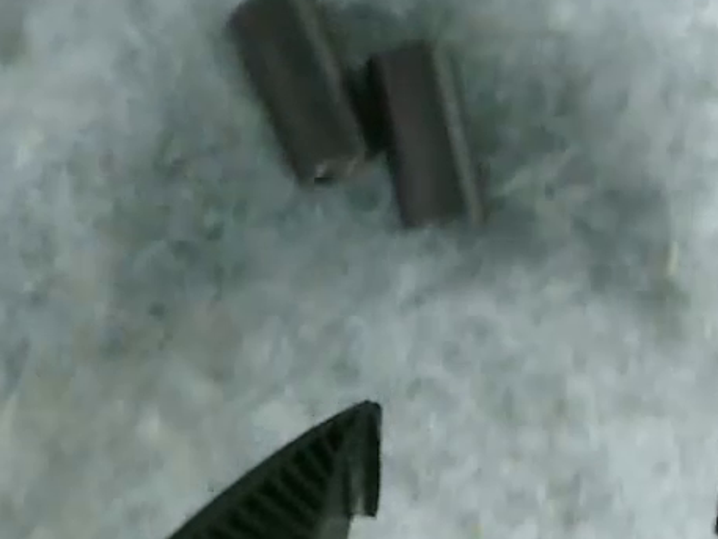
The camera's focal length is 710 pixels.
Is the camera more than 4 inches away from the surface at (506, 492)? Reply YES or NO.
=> YES.
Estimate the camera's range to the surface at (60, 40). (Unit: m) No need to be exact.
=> Roughly 0.14 meters.
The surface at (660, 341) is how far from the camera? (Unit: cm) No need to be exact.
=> Roughly 15 centimeters from the viewpoint.
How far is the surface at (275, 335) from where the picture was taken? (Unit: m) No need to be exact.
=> It's roughly 0.15 meters from the lens.
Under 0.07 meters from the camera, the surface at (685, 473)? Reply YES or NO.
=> NO.
